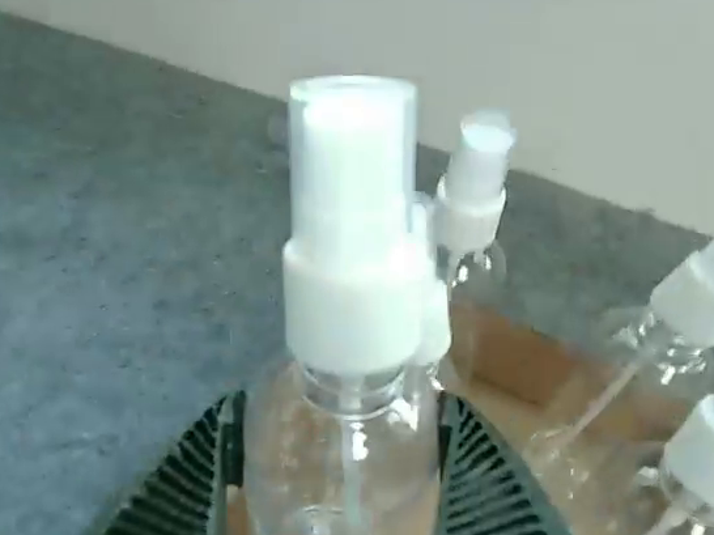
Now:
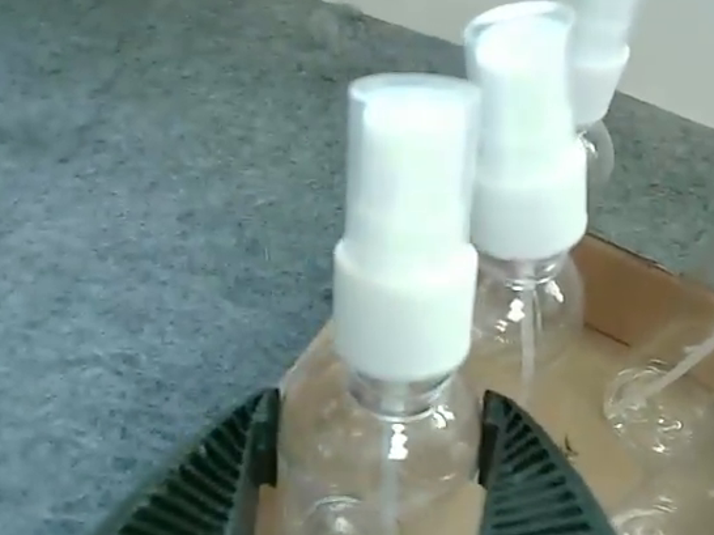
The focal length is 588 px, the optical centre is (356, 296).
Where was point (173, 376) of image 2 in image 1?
[150, 452]
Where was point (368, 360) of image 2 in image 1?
moved
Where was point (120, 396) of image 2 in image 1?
[105, 474]
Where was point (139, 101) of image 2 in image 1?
[117, 201]
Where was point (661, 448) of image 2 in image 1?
[572, 495]
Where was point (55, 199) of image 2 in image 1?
[43, 295]
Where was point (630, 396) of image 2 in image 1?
[545, 452]
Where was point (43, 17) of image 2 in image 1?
[29, 124]
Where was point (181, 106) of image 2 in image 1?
[155, 204]
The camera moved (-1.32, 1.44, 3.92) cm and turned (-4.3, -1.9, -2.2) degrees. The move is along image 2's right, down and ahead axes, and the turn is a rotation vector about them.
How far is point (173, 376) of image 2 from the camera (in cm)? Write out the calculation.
Same point in image 1: (150, 452)
Lens distortion: small
Corrected for the turn = (150, 452) rotated by (4.3, 1.9, 2.2) degrees = (170, 397)
Disparity in y = 397 - 376 = 21 px
Pixels from centre = 397 - 296 = 101 px
Depth = (focal length · move down - pixels from centre · move ahead) / disparity = (588 · 1.44 - 101 · 3.92) / 21 = (846.72 - 395.92) / 21 = 450.8 / 21 = 21.5 cm
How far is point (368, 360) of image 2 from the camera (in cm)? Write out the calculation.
Same point in image 1: it moved, so can't triangulate
Estimated depth ≈ 8.9 cm
